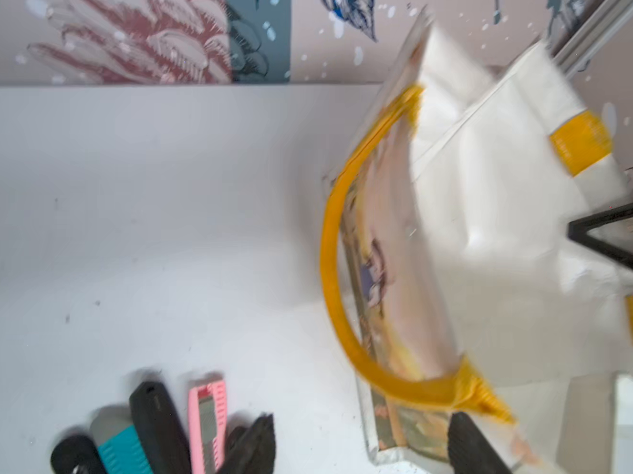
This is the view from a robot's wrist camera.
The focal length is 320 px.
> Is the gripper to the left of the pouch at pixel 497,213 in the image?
yes
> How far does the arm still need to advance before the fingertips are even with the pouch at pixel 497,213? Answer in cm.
18.2 cm
